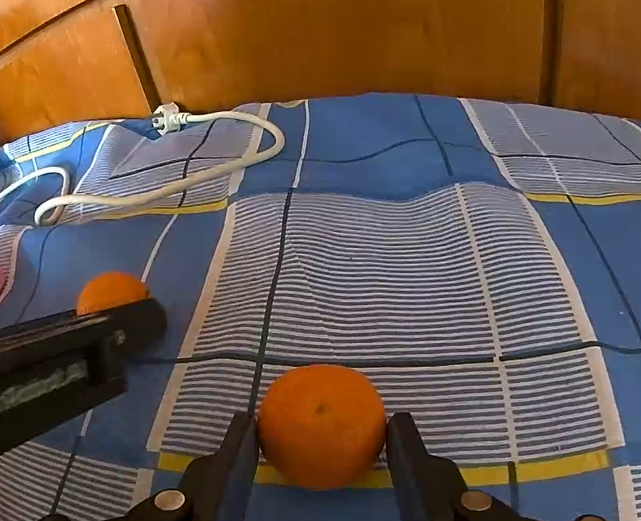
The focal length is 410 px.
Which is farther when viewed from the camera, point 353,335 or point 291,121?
point 291,121

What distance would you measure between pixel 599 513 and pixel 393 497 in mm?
72

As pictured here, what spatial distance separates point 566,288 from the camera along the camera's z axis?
0.153m

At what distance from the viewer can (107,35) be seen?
0.318 m

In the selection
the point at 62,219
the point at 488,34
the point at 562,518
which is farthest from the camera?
the point at 488,34

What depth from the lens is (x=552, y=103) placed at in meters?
0.334

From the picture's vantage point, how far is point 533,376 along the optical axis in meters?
0.132

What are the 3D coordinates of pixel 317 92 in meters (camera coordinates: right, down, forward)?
(-0.003, -0.158, 0.358)

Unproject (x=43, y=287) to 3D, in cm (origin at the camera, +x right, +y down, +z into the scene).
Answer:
(-17.7, 1.1, 21.5)

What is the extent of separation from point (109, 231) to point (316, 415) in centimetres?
19.5

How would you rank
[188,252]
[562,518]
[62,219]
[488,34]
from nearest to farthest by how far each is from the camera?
[562,518] < [188,252] < [62,219] < [488,34]

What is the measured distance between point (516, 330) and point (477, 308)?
19mm

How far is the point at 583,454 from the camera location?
0.345ft

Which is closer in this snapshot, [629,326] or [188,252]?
[629,326]

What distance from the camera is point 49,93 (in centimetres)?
35.3

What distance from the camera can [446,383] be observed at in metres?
0.139

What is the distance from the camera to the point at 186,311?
185 mm

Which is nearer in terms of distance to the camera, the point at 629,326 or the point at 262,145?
the point at 629,326

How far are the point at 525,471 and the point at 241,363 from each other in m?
0.116

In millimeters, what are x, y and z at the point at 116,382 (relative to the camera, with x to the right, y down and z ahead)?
(-49, 27, 84)

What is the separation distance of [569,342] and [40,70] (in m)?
0.513

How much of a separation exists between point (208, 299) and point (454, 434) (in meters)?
0.126

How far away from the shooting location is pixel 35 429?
5.9 cm
